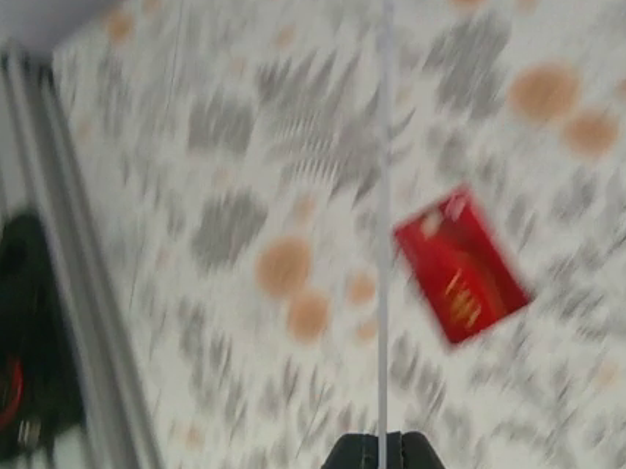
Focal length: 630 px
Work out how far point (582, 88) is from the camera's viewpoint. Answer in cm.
36.3 centimeters
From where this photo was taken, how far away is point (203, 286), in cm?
43.5 centimeters
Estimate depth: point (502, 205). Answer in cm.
35.8 centimeters
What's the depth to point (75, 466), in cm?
42.3 centimeters
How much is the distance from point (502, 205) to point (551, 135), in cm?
5.2 centimeters
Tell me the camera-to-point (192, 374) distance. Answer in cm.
41.1 centimeters
